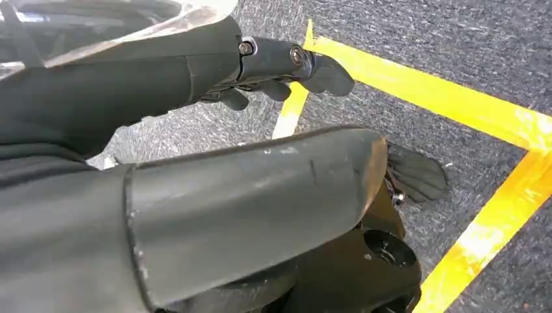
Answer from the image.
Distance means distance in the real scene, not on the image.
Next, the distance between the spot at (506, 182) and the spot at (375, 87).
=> About 10.3 inches
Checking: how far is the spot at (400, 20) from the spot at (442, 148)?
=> About 9.4 inches
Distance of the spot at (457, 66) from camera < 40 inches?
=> Yes
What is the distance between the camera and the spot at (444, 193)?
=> About 18.6 inches
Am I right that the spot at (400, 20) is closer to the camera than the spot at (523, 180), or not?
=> No
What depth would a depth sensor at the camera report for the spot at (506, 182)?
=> About 16.7 inches
